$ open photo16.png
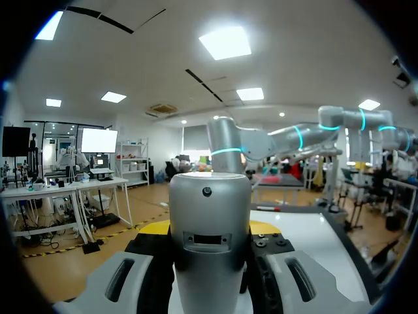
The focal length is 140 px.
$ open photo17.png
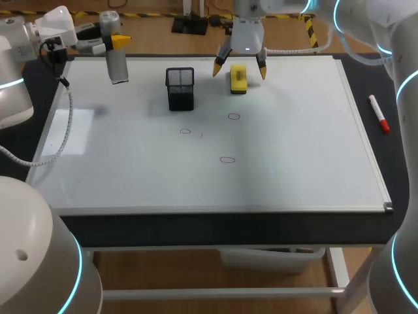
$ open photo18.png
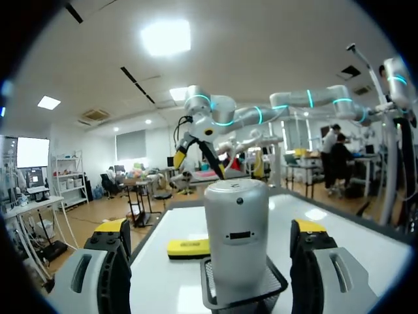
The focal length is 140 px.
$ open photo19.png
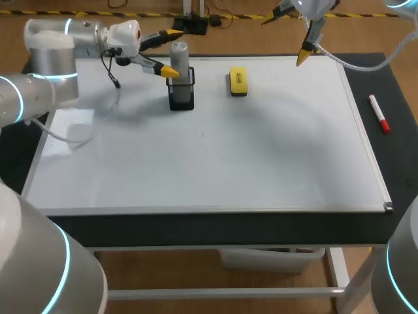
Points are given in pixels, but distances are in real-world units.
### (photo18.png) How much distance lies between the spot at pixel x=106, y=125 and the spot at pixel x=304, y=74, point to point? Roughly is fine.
19 feet

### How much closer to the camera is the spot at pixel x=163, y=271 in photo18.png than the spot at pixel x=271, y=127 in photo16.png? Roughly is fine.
15 feet

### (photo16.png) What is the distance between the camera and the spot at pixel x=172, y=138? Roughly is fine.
19 feet

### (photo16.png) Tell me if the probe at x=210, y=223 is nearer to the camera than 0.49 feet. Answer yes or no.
Yes

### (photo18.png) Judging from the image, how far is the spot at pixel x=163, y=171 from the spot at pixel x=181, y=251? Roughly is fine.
15 feet

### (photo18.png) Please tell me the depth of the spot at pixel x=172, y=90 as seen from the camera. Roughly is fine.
9 feet

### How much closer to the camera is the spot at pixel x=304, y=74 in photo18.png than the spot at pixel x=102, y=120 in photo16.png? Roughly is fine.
6 feet

